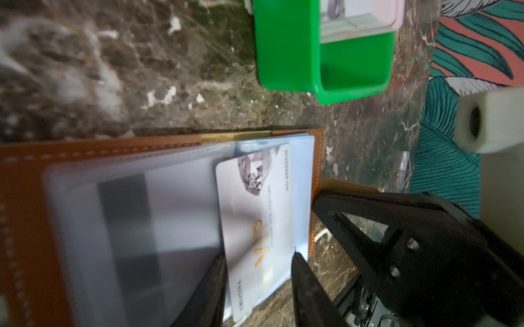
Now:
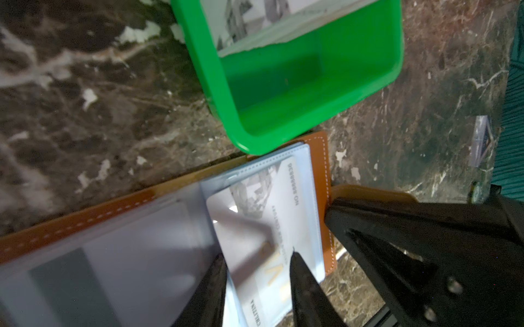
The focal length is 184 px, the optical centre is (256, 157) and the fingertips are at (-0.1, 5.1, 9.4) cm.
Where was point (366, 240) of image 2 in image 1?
[344, 223]
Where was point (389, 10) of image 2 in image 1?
[387, 42]
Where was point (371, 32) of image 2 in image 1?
[372, 54]
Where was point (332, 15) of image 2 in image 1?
[353, 33]
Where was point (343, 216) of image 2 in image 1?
[330, 201]
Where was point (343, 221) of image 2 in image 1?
[330, 205]
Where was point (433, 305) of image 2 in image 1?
[397, 263]
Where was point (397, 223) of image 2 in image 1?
[372, 204]
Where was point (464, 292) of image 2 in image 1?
[420, 248]
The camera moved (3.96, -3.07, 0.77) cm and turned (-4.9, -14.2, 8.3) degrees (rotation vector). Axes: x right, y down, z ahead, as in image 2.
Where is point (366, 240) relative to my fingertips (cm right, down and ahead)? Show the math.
Same point in image 1: (344, 223)
Lens distortion: small
With the camera's turn undone = (344, 223) rotated by (4.9, 14.2, -8.3) degrees = (415, 197)
Parallax in x = 415 - 366 = 49 px
Pixels from centre = 415 - 256 = 159 px
Depth = (focal length * move right - pixels from centre * move ahead) / parallax = (184 * 3.96 - 159 * 0.77) / 49 = (728.64 - 122.43) / 49 = 606.21 / 49 = 12.4 cm
Right of the camera ≈ 7.5 cm
Down from the camera ≈ 5.2 cm
Offset = (right, down, depth) - fingertips = (7.5, 5.2, 12.4) - (-0.1, 5.1, 9.4) = (7.6, 0.1, 3.0) cm
Is that point where the fingertips would close? no
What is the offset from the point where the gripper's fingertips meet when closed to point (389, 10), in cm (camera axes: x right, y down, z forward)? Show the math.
Same point in image 1: (387, 42)
Lens distortion: small
With the camera's turn undone = (387, 42) rotated by (4.9, 14.2, -8.3) degrees = (459, -43)
Parallax in x = 459 - 389 = 70 px
Pixels from centre = 459 - 256 = 203 px
Depth = (focal length * move right - pixels from centre * move ahead) / parallax = (184 * 3.96 - 203 * 0.77) / 70 = (728.64 - 156.31) / 70 = 572.33 / 70 = 8.2 cm
Right of the camera ≈ 5.9 cm
Down from the camera ≈ -6.1 cm
Offset = (right, down, depth) - fingertips = (5.9, -6.1, 8.2) - (-0.1, 5.1, 9.4) = (6.0, -11.2, -1.2) cm
Is that point where the fingertips would close? no
